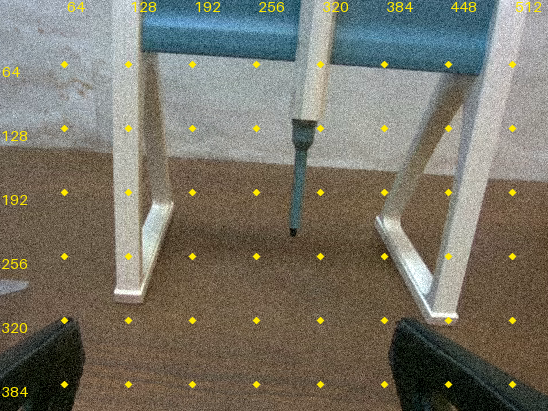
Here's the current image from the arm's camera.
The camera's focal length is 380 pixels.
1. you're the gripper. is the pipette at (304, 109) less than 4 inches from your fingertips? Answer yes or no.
No
